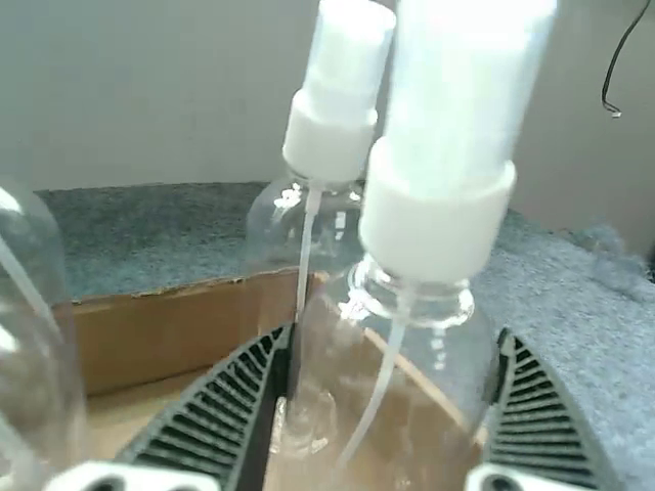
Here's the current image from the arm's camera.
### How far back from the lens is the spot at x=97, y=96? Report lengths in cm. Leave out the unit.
31.5

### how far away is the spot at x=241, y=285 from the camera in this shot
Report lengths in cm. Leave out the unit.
18.7

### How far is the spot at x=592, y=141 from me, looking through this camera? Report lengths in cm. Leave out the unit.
61.5

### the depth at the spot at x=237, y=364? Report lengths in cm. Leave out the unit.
10.3

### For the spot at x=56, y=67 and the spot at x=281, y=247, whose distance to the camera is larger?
spot at x=56, y=67

